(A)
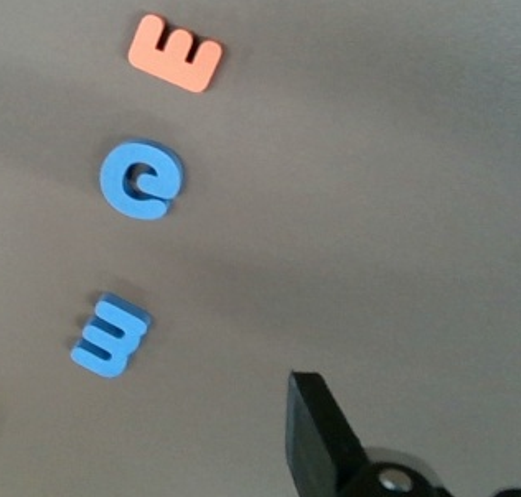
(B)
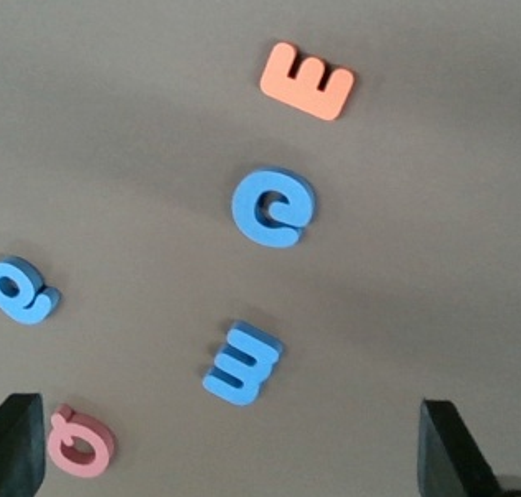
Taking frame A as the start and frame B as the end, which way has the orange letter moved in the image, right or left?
Right
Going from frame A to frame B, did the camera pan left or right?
Left
